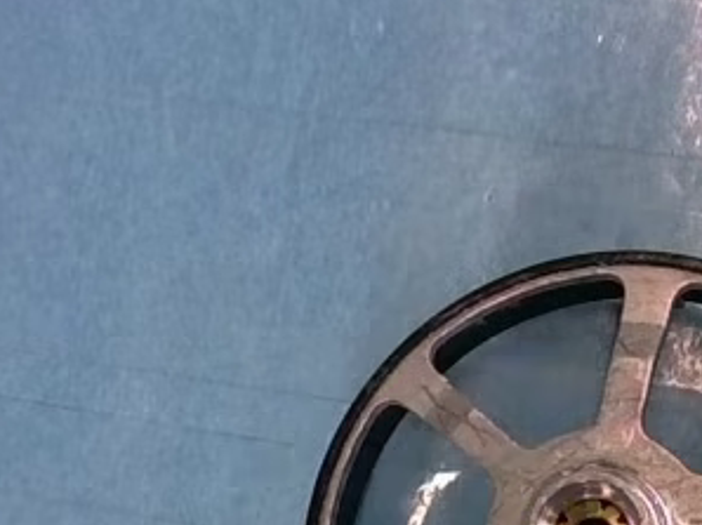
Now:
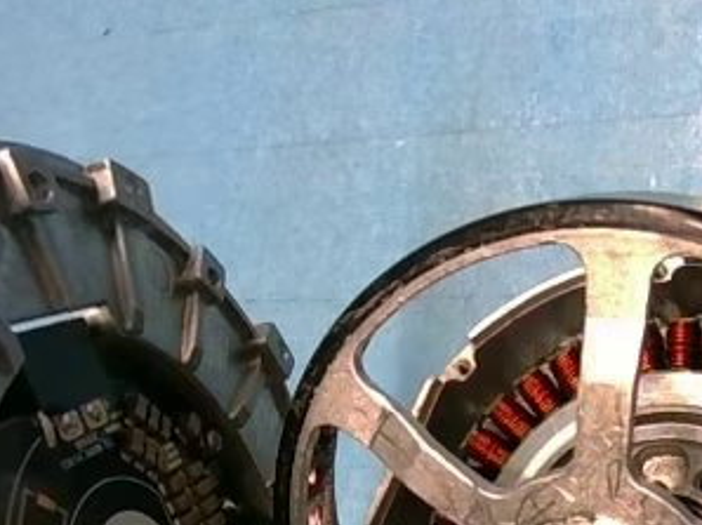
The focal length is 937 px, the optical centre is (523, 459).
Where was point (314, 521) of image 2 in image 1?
moved
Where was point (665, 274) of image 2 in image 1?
moved
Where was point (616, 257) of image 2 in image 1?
moved
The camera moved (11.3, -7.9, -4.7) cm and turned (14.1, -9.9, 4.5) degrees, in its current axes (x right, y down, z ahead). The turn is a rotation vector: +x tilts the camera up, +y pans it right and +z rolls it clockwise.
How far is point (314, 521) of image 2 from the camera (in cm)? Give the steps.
Same point in image 1: it moved, so can't triangulate
Depth: about 12.0 cm
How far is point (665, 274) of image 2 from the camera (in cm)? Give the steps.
Same point in image 1: it moved, so can't triangulate
Depth: about 9.8 cm
